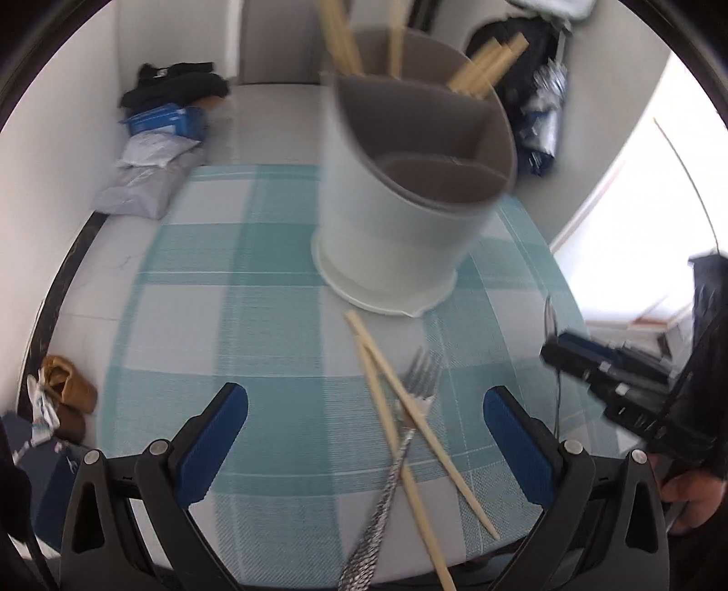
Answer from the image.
Who's farther from the camera here, the checked table at (228, 291) or the blue box at (159, 123)?

the blue box

How far is pixel (429, 493) from where the picture was taken? No need to be exact.

about 14 centimetres

Find the depth of the fork at (422, 385). No need to be exact.

about 18 centimetres

Roughly how far is the fork at (422, 385) from the white utensil holder at (410, 200) in the actual scene? No need to be exact.

about 12 centimetres

How far away from the viewer does the white utensil holder at (410, 200) sit? No need to be exact.

about 12 centimetres

Quick one: depth of pixel (288, 175)? No need to be exact.

about 28 centimetres

Pixel (425, 110) or pixel (329, 300), which one's closer?

pixel (425, 110)

